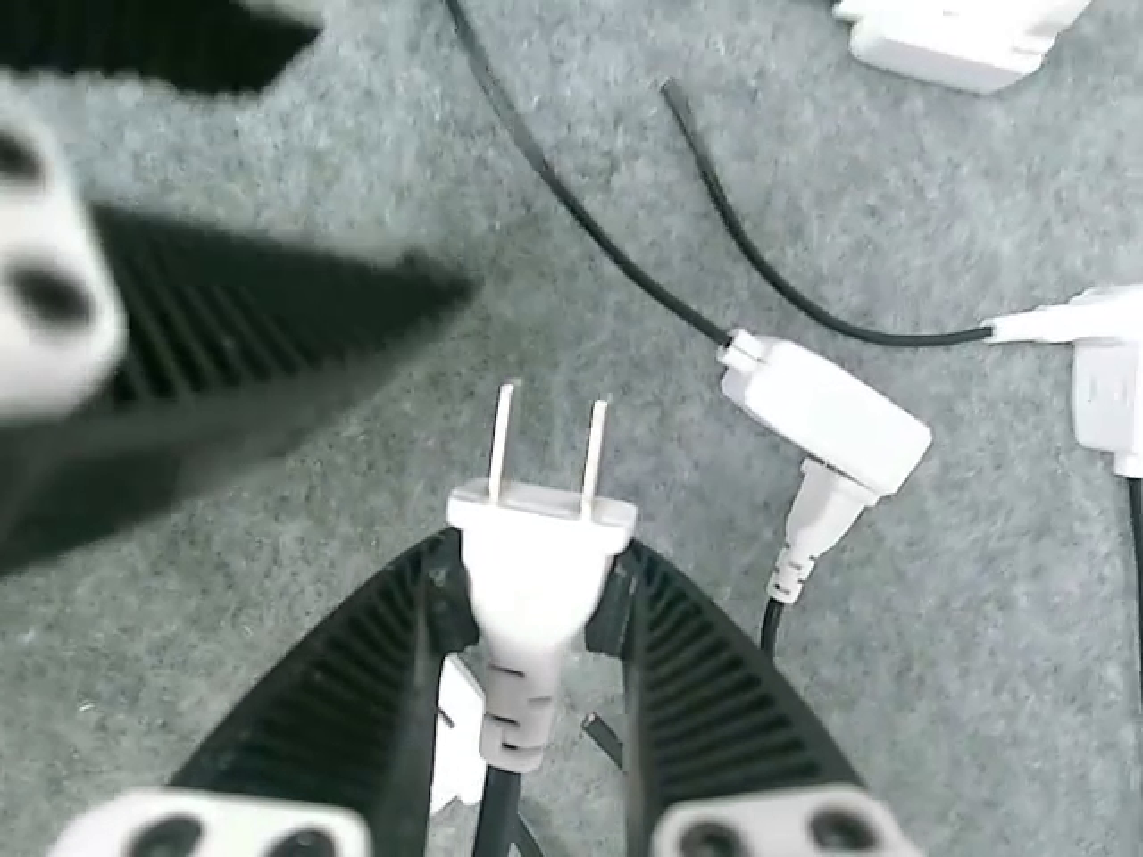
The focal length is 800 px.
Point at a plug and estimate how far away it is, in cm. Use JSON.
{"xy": [542, 545], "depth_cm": 12.1}
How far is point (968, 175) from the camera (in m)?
0.241
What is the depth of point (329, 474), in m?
0.202
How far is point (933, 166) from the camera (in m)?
0.238
